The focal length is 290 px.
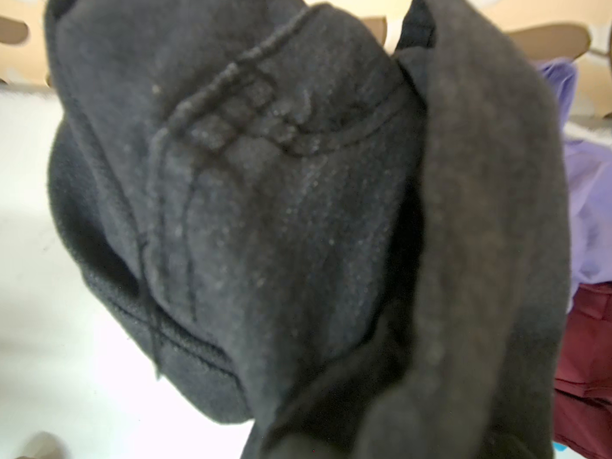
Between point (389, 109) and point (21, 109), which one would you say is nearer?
point (389, 109)

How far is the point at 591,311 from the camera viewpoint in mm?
256

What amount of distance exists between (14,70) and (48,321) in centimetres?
50.6

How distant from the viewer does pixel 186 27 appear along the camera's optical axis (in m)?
0.063

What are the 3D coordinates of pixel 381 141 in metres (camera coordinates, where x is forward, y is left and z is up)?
(0.062, -0.017, 0.018)

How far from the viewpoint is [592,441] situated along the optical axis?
0.739ft

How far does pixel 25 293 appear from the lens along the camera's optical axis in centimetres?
42.4

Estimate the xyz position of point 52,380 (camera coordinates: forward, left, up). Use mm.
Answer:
(373, 288, -161)

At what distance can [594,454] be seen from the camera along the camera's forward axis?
0.730 ft

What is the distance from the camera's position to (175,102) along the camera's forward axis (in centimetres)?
6.0

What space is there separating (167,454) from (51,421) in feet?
0.457

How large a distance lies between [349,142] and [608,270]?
329mm

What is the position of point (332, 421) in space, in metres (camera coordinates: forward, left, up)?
(0.059, -0.006, -0.036)

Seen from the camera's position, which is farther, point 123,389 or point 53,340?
point 53,340

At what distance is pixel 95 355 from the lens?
1.236 ft

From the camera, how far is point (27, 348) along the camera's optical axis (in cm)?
39.4

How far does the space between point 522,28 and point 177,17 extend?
441mm

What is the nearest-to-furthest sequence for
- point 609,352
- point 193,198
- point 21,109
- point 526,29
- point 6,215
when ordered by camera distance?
point 193,198 → point 609,352 → point 526,29 → point 6,215 → point 21,109

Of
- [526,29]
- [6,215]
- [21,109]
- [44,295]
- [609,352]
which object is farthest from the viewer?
[21,109]

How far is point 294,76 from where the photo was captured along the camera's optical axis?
0.062 metres

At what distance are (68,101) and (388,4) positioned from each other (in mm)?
397

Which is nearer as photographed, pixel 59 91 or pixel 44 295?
pixel 59 91

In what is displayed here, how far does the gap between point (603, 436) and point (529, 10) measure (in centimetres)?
41.7
